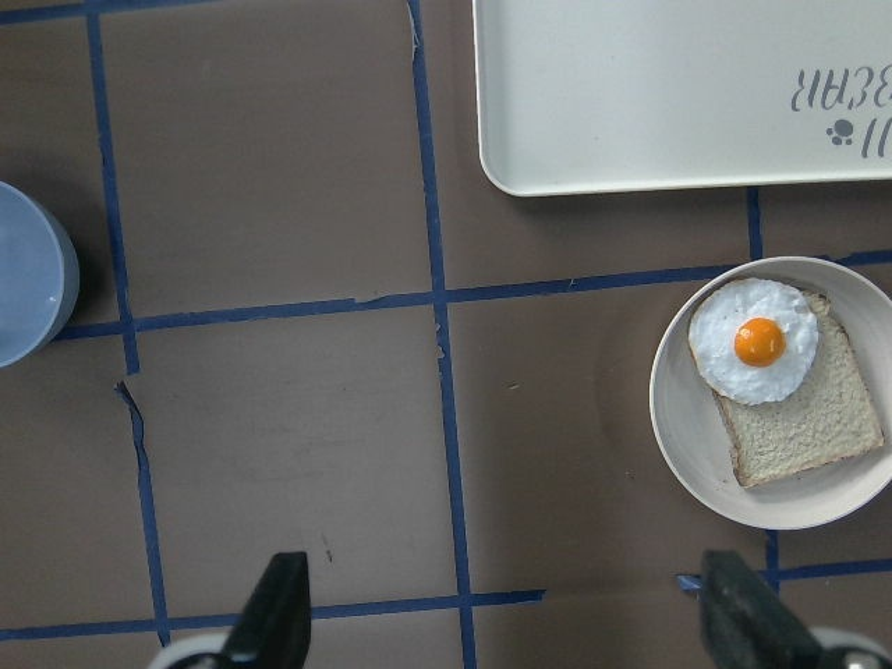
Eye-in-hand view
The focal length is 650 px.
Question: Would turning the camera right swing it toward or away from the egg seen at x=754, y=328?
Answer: toward

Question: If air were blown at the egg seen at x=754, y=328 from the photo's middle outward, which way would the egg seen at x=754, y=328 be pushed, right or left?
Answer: right

